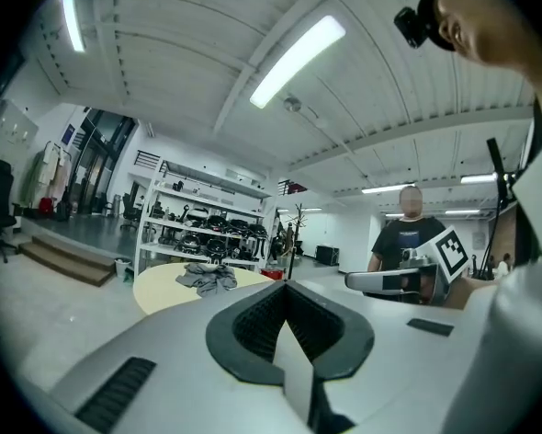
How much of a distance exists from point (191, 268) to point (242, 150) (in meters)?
2.51

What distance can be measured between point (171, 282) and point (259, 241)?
5.539 feet

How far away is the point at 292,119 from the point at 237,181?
1298 mm

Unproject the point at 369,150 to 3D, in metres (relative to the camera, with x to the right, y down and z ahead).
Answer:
(1.760, -1.210, 1.991)

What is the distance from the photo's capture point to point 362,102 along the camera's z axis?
1.21m

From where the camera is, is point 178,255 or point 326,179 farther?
point 326,179

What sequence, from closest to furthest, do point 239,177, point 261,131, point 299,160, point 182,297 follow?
1. point 182,297
2. point 261,131
3. point 299,160
4. point 239,177

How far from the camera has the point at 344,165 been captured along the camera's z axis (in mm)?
2702

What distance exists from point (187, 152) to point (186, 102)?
5.18 metres

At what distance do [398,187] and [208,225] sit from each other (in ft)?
12.08

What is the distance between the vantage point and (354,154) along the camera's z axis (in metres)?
1.95

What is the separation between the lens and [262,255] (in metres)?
2.34

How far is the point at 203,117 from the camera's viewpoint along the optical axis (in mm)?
2022

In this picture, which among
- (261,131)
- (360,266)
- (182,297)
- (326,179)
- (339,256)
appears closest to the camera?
(182,297)

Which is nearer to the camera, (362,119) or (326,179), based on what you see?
(362,119)

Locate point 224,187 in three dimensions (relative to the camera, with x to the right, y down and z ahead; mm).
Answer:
(-868, -554, 2501)

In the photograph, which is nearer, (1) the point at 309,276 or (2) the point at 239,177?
(1) the point at 309,276

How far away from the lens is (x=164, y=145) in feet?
17.08

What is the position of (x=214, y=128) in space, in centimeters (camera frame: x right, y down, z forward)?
(-98.4, -150.4, 205.4)

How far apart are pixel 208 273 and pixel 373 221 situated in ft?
17.84

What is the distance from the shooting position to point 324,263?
4922mm

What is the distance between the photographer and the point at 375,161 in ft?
7.31

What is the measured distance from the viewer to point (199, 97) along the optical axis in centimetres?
156.9
